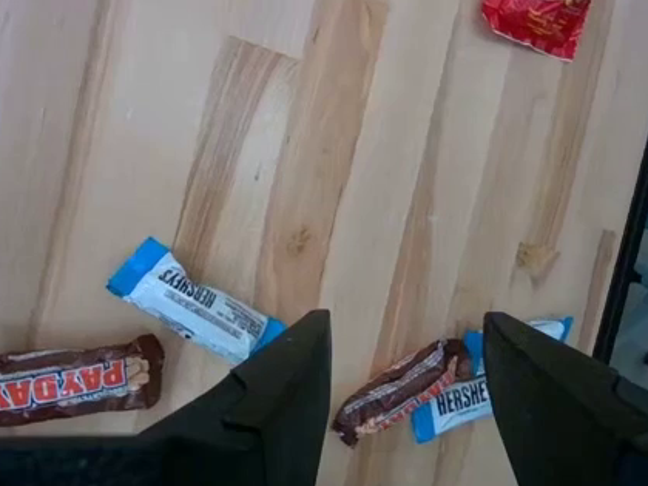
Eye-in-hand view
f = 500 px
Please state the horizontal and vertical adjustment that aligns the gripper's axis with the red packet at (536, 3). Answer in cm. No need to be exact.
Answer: Right 10 cm, up 9 cm.
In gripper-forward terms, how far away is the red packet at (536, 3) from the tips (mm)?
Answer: About 245 mm.
